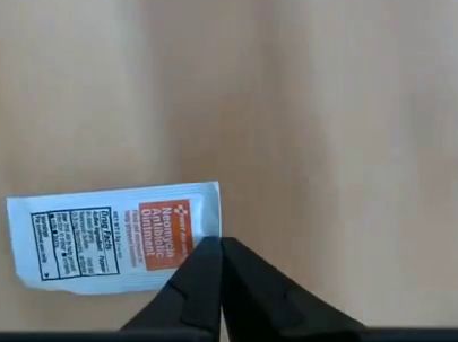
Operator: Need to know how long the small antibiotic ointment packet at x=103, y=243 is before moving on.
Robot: The longest measurement of the small antibiotic ointment packet at x=103, y=243 is around 6.5cm.
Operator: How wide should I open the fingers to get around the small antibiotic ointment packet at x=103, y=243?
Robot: The true width of the small antibiotic ointment packet at x=103, y=243 is 3.2cm.
